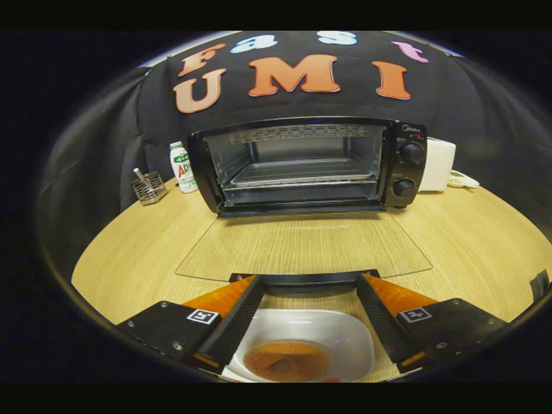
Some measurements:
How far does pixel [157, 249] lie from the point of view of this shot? 274 mm
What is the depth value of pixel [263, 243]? 259 mm
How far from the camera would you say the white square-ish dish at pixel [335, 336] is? 117 mm
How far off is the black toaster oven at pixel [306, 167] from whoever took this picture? 365 mm
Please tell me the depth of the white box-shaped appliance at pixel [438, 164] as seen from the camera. 271 mm
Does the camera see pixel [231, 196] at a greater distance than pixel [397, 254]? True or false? True
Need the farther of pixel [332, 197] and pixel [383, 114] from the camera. Pixel [383, 114]
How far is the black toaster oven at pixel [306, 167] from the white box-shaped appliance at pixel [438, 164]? 297 mm
